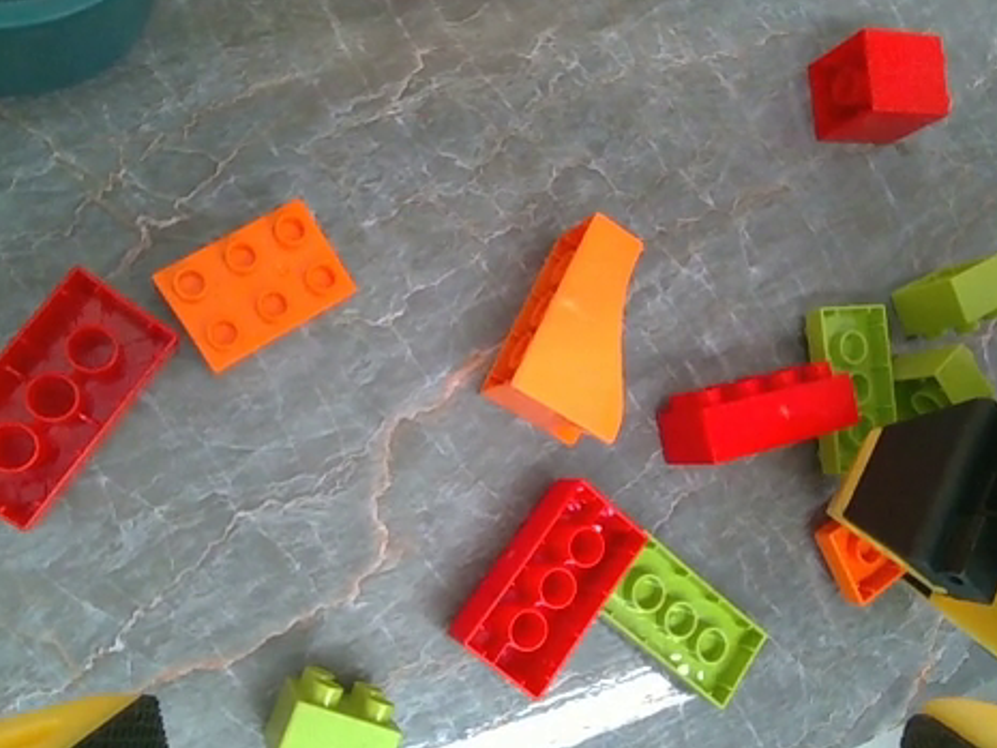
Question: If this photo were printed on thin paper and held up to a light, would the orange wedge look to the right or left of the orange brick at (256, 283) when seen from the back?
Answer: left

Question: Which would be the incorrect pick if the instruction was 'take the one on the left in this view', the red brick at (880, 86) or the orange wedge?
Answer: the red brick

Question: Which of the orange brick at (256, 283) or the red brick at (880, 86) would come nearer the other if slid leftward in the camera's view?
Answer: the red brick

